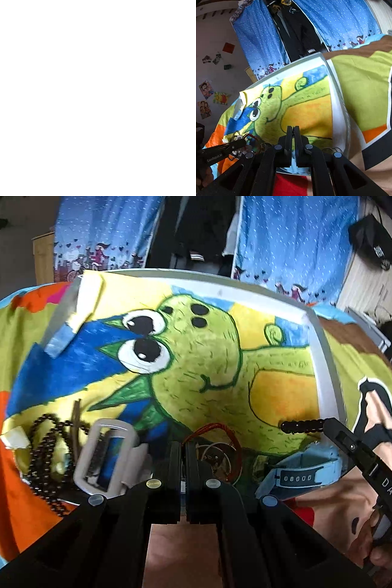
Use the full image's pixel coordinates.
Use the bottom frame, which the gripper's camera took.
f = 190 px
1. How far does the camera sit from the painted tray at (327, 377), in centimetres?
21.5 cm
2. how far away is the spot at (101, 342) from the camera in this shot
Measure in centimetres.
18.0 cm
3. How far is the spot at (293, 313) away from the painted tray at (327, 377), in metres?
0.111 m
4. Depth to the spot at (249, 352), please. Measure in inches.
8.4 in
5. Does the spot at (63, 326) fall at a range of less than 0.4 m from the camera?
yes
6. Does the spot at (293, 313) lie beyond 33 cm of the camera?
no
